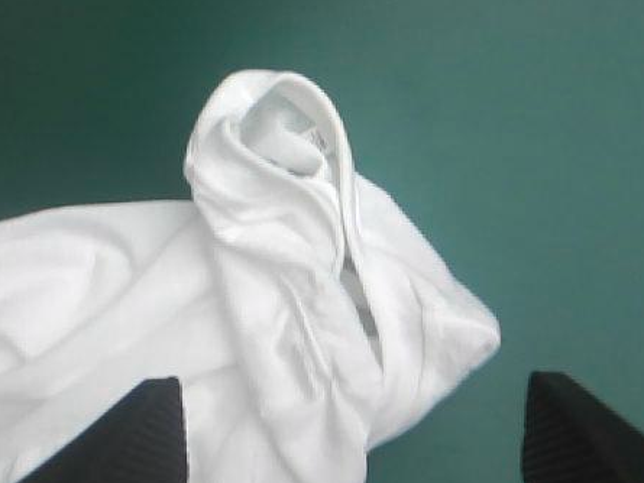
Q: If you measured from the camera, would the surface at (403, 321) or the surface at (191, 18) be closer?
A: surface at (403, 321)
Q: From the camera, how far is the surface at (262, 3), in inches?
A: 13.6
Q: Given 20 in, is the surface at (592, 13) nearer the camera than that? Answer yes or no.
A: yes
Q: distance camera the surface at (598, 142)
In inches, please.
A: 13.3
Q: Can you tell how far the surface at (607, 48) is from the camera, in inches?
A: 13.5
